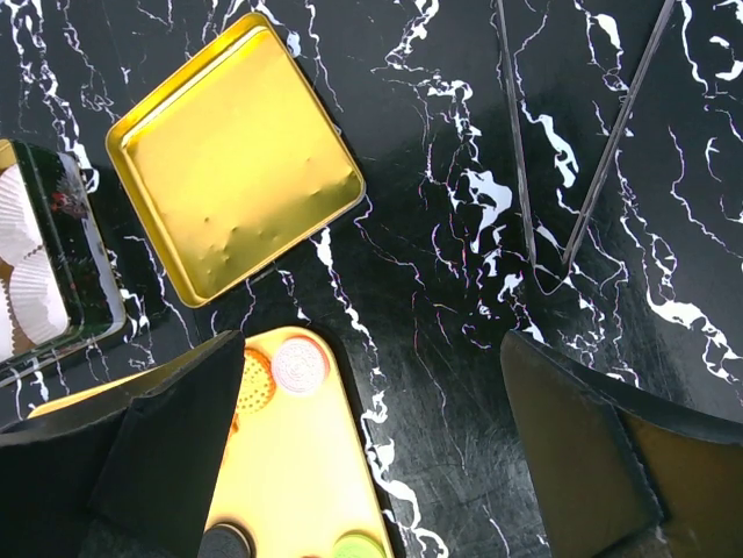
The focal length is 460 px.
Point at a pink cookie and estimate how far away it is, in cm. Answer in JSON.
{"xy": [300, 366], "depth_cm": 33.5}
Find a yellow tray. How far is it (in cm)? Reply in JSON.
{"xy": [233, 163], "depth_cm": 36.5}
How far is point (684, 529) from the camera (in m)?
0.07
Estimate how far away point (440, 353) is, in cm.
32.0
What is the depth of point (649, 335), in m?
0.29
